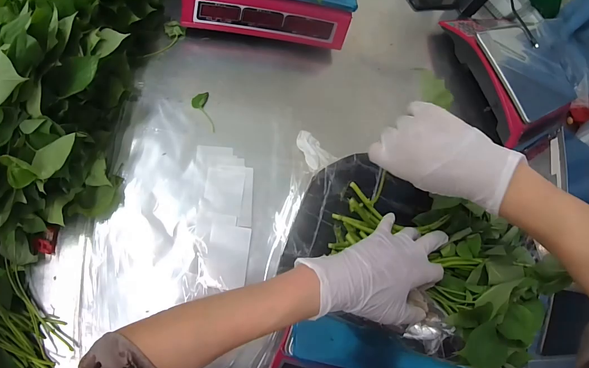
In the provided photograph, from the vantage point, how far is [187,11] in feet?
1.636

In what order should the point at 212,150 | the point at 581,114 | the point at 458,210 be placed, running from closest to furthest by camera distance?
the point at 458,210 → the point at 212,150 → the point at 581,114

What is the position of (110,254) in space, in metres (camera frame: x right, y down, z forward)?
(-0.250, 0.102, 0.412)

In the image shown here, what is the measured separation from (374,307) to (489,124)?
0.539 meters

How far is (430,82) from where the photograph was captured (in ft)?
1.077

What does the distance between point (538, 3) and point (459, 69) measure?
1.981 feet

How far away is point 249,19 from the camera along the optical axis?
1.706 ft

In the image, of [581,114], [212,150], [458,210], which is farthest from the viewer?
[581,114]

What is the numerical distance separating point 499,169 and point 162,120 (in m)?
0.454

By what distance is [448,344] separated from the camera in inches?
12.37

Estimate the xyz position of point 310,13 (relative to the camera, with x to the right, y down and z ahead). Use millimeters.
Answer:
(23, -281, 519)

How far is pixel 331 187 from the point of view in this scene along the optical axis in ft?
1.332

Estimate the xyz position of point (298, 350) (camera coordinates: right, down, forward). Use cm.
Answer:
(0.1, 18.4, 34.6)

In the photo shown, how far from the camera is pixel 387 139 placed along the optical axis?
31.3cm

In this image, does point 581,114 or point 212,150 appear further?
point 581,114

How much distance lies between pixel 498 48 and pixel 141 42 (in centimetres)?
68.0

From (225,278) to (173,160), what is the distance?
0.602 ft

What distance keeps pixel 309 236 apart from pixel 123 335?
0.227m

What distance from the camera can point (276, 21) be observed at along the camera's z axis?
52.8cm

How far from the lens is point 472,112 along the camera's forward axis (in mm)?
668

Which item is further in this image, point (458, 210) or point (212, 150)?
point (212, 150)

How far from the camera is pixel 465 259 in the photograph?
0.345 metres
